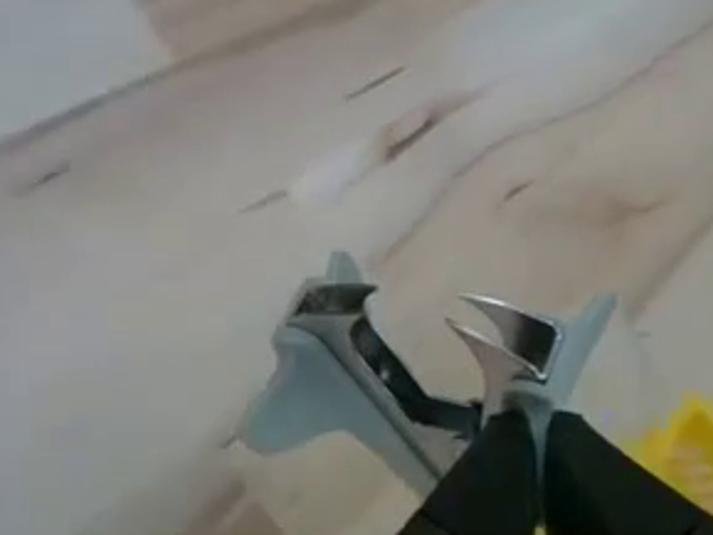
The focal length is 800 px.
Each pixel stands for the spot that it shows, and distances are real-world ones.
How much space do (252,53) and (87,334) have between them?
9.8cm

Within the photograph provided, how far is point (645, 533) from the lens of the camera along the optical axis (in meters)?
0.07

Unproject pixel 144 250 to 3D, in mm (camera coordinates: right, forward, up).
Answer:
(-53, 215, 4)

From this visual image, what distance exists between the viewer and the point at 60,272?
0.20 metres

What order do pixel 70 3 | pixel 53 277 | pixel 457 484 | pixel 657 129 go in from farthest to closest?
pixel 657 129
pixel 70 3
pixel 53 277
pixel 457 484

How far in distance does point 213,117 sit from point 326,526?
0.12 m

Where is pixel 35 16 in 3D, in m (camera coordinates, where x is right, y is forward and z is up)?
(-0.081, 0.221, 0.064)

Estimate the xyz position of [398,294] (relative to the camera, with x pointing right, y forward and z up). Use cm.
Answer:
(1.4, 24.5, -0.9)

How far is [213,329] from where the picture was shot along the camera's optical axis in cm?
21.7

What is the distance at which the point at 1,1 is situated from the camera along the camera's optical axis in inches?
8.59

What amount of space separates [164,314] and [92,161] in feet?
0.14

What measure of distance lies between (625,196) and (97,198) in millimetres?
194

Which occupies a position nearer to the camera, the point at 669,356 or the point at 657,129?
the point at 669,356

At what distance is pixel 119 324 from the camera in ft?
0.68

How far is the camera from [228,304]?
0.22 meters

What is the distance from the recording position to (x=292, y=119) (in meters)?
0.25

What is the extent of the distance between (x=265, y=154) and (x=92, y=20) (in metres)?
0.06

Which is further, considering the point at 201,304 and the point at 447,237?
the point at 447,237

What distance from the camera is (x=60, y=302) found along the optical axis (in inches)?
7.97

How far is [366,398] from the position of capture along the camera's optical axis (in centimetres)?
12.8

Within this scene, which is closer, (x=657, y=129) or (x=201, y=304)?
(x=201, y=304)

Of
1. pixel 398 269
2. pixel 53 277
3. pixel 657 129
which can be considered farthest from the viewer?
pixel 657 129

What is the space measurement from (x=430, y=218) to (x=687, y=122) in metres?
0.15
